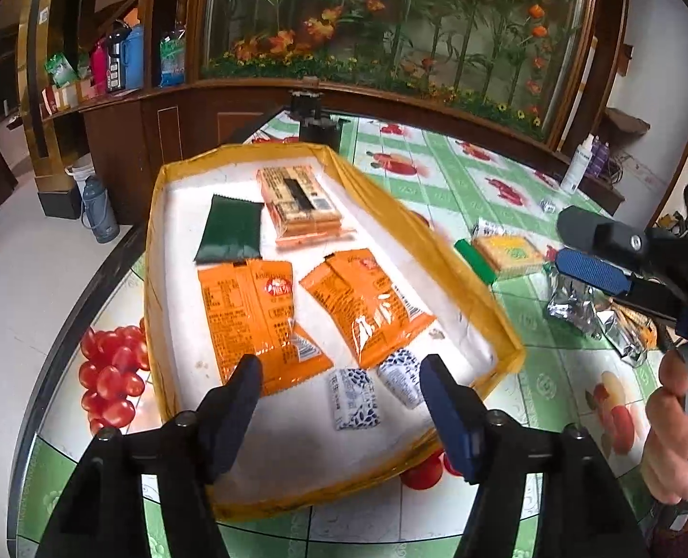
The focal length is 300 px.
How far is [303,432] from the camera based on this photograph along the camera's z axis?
0.456 ft

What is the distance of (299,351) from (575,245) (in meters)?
0.150

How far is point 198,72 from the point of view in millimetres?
980

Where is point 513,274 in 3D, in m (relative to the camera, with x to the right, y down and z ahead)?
(0.170, -0.005, 0.261)

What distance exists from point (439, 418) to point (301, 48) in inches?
53.94

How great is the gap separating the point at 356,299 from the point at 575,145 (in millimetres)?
1801

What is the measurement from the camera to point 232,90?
1038 millimetres

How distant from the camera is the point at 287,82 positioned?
1.023 meters

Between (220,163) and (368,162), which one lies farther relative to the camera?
(368,162)

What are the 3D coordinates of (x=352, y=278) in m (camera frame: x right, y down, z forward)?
(0.006, 0.000, 0.199)

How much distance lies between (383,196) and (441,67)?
125.8cm

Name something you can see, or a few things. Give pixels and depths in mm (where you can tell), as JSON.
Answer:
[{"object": "clear-wrapped biscuit pack", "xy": [301, 203]}, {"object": "yellow-rimmed tray", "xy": [459, 265], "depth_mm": 189}, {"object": "dark green packet", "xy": [229, 232], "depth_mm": 224}]

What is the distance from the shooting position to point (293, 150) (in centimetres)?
29.8

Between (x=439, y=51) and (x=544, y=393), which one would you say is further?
(x=439, y=51)

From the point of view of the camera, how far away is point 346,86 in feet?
3.501

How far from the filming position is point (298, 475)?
0.399 ft

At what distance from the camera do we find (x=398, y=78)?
107.5 cm

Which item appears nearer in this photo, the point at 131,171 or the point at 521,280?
the point at 521,280
